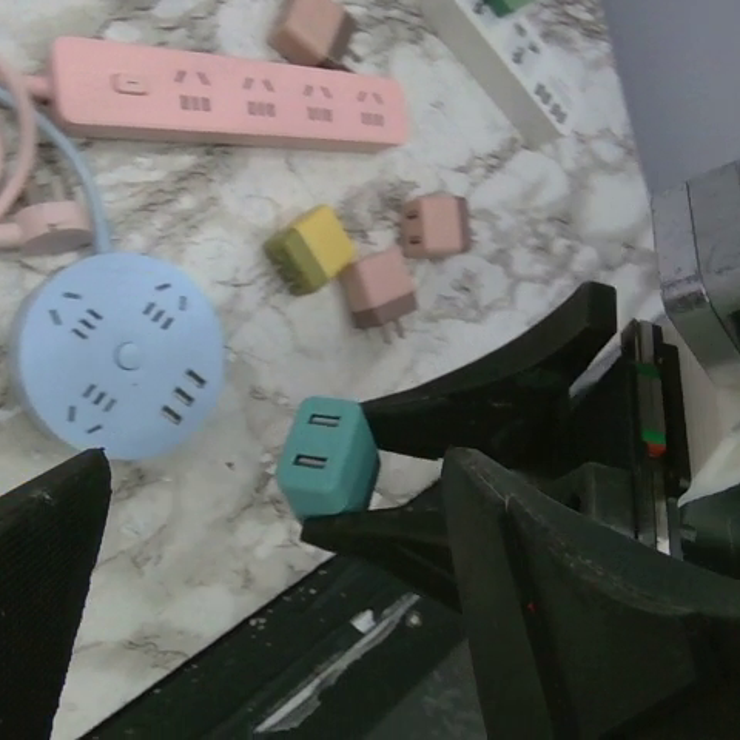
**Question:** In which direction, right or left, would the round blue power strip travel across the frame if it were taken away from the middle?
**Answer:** left

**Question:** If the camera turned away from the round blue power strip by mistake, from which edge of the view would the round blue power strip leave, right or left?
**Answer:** left

